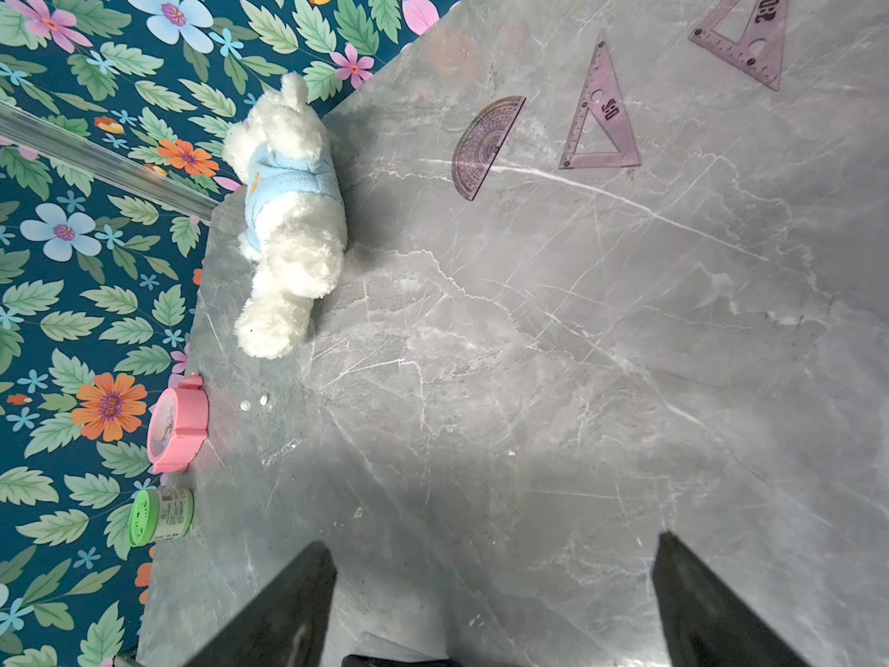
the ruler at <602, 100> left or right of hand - right
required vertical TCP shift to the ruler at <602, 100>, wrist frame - up 10.8 cm
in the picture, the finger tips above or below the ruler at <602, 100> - below
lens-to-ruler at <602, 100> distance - 31.3 cm
